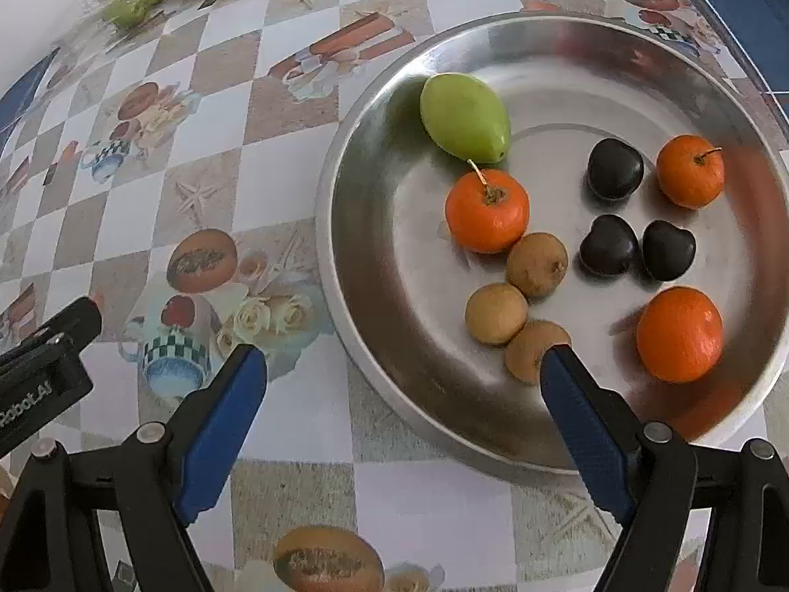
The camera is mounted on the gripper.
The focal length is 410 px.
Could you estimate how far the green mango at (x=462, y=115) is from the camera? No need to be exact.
The depth is 17 cm.
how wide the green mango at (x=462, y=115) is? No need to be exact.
Approximately 4 cm.
